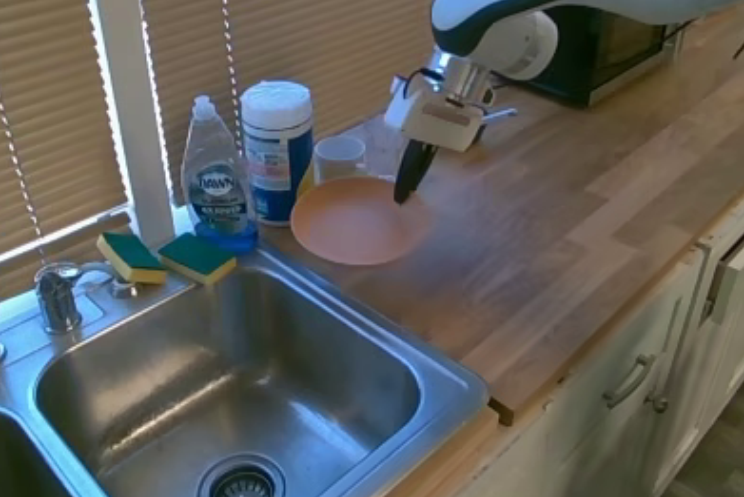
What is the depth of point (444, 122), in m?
1.087
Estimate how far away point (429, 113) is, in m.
1.051
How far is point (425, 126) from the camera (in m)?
1.055
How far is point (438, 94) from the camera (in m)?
1.045
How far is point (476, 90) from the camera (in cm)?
106.2
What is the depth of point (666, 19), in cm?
82.4
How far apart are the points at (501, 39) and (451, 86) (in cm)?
13.2
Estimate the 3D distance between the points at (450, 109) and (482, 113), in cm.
7.4
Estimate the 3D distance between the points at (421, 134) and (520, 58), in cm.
17.5
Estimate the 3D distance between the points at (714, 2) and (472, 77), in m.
0.337
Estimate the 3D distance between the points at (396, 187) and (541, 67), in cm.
27.0
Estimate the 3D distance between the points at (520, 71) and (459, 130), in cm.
17.0
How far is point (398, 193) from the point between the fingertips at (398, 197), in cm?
1.0
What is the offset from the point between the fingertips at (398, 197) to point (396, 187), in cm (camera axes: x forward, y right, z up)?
-0.7, -0.3, 1.4
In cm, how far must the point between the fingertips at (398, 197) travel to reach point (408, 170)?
4.7
